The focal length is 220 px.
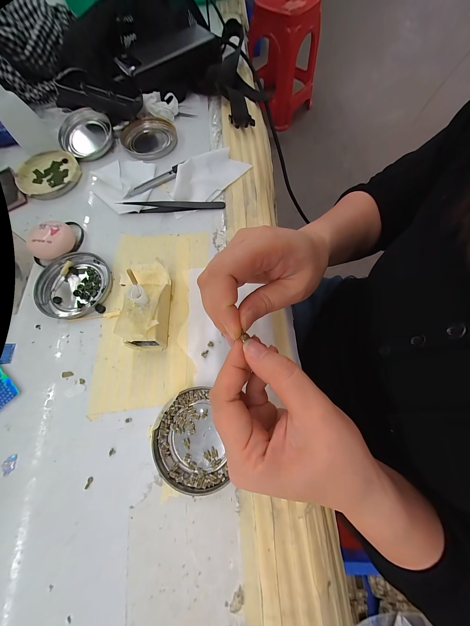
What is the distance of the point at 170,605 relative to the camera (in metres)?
0.160

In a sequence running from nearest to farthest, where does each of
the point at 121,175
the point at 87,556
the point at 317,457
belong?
1. the point at 317,457
2. the point at 87,556
3. the point at 121,175

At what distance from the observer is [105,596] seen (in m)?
0.163

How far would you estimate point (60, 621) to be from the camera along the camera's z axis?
0.523 feet

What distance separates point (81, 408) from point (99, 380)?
0.090 ft

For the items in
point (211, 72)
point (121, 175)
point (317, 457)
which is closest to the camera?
point (317, 457)

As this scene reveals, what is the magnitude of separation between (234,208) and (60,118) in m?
0.310

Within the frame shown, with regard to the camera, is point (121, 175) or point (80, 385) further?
point (121, 175)

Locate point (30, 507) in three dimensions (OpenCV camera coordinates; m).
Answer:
(-0.167, 0.159, 0.181)

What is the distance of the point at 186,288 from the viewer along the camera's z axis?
0.245m

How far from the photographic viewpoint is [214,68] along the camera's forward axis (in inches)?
12.87

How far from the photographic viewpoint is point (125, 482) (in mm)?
186

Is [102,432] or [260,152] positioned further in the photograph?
[260,152]

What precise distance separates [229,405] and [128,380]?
13.2cm

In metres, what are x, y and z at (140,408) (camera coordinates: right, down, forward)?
(-0.088, 0.089, 0.205)

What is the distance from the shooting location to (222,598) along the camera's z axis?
16.1 cm

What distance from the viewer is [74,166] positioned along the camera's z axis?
0.996 feet

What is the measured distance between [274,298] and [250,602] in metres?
0.219

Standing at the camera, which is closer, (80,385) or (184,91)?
(80,385)

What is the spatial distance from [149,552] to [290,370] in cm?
18.8

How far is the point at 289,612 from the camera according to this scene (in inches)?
5.99

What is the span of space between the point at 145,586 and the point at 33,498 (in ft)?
0.375

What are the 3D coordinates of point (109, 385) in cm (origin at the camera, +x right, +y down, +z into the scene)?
(-12.0, 7.0, 21.2)
